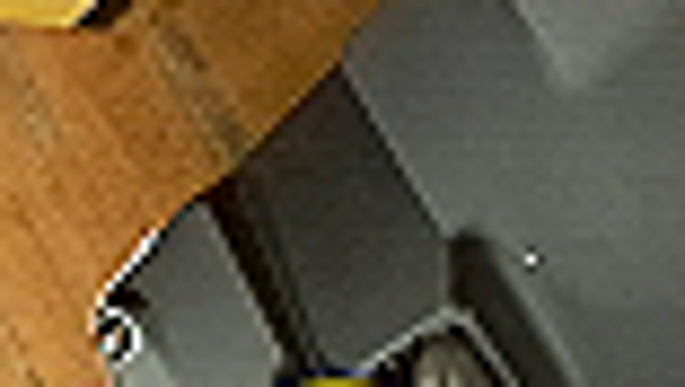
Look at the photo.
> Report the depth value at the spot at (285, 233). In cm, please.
72
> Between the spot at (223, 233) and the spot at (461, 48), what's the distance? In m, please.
0.28
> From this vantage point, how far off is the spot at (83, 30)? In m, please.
1.16
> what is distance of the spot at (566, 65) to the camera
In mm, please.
527
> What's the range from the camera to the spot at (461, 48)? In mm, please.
571
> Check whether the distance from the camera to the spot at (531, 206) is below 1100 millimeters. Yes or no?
yes
